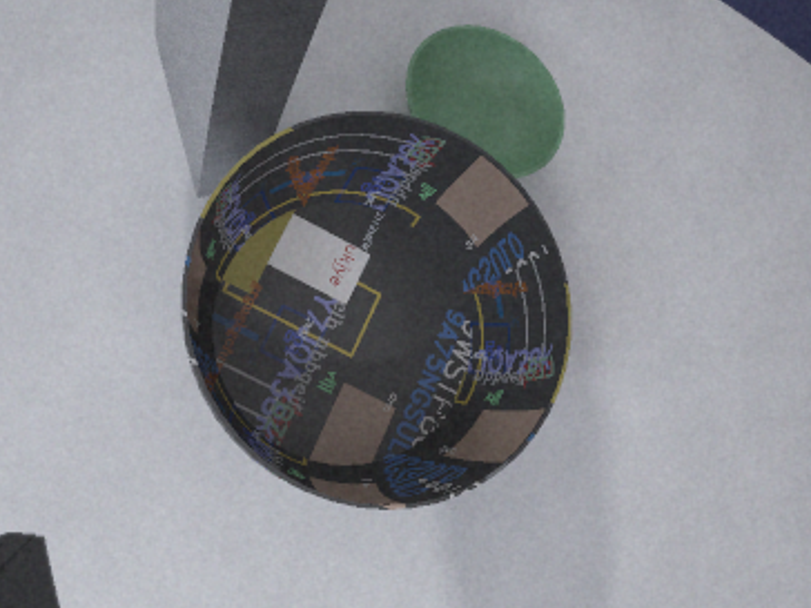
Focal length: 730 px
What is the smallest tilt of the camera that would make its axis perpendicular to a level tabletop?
22 deg

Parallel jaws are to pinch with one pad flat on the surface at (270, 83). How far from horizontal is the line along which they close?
0 deg

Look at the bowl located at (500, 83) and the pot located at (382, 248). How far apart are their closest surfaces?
0.024 metres

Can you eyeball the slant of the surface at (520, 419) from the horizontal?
87 deg

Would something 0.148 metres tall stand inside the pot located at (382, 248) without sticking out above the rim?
No

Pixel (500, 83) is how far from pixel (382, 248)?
0.152 metres

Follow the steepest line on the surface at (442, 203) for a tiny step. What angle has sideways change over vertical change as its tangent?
16 deg

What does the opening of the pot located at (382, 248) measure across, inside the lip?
0.190 metres

